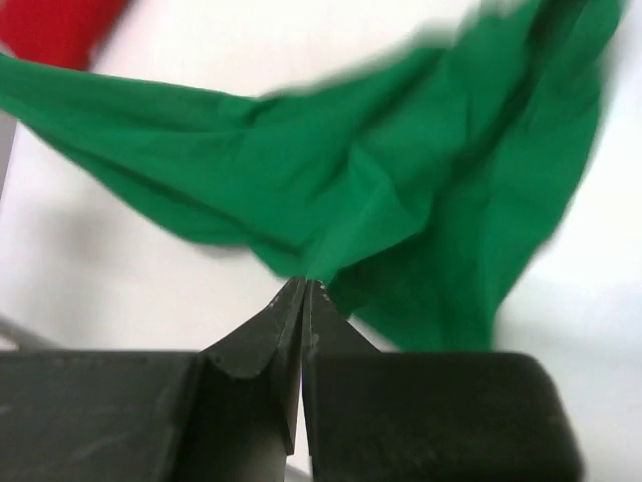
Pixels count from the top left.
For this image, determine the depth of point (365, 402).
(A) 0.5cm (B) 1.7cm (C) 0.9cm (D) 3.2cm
(D) 3.2cm
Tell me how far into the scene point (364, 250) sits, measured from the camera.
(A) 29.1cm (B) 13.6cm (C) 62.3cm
(A) 29.1cm
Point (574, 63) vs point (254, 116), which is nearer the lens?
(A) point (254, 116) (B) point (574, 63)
(B) point (574, 63)
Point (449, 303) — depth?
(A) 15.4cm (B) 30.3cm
(B) 30.3cm
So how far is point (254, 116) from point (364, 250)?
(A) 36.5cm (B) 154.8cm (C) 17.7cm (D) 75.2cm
(C) 17.7cm
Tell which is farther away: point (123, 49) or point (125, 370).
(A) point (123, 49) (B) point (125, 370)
(A) point (123, 49)
